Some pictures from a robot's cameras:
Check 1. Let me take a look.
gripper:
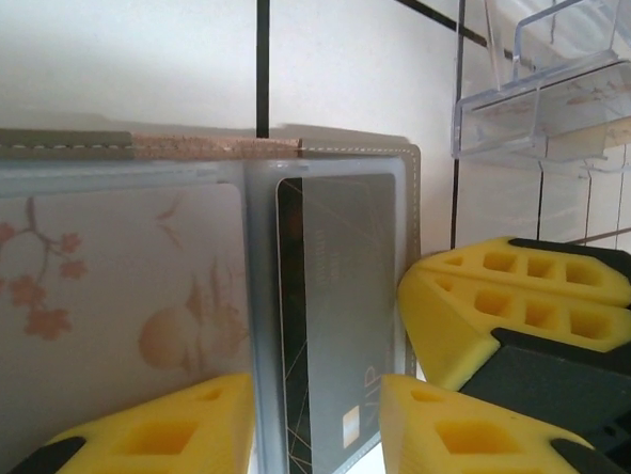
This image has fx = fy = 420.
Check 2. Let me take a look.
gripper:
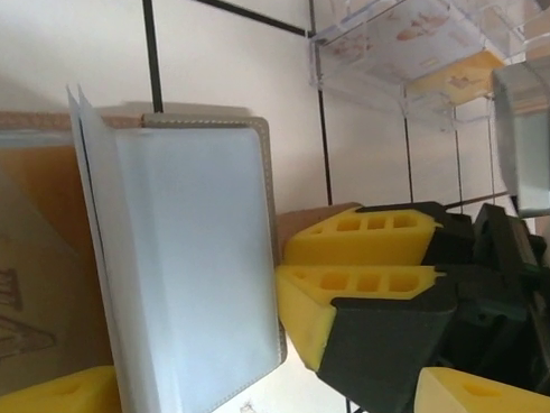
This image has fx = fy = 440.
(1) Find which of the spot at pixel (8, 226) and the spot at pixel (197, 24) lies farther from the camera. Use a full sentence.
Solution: Looking at the spot at pixel (8, 226) and the spot at pixel (197, 24), the one further back is the spot at pixel (197, 24).
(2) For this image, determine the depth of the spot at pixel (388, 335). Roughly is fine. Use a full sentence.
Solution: The camera sees the spot at pixel (388, 335) at a depth of 14 cm.
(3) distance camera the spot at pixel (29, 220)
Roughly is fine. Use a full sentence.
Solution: The spot at pixel (29, 220) has a depth from the camera of 12 cm.
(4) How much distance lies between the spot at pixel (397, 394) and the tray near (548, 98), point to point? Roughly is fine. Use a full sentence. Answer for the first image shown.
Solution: The spot at pixel (397, 394) and the tray near (548, 98) are 14 cm apart.
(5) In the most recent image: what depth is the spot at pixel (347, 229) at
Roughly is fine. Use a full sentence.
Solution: The spot at pixel (347, 229) appears at a camera distance of 20 cm.
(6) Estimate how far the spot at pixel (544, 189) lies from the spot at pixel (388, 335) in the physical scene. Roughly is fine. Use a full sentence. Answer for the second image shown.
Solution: The spot at pixel (388, 335) and the spot at pixel (544, 189) are 6 cm apart.
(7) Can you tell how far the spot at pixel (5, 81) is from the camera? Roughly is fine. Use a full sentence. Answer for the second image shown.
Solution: From where the picture was taken, the spot at pixel (5, 81) is about 12 cm away.
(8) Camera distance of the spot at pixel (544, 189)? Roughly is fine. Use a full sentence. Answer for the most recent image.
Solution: The z-distance from the camera to the spot at pixel (544, 189) is 13 cm.
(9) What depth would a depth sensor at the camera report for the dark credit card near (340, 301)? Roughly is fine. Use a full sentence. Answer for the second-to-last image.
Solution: The dark credit card near (340, 301) lies at roughly 12 cm from the camera.
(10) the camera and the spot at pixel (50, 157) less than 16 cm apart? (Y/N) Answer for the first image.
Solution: Y
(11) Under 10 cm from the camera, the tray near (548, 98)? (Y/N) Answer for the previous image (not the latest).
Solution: N
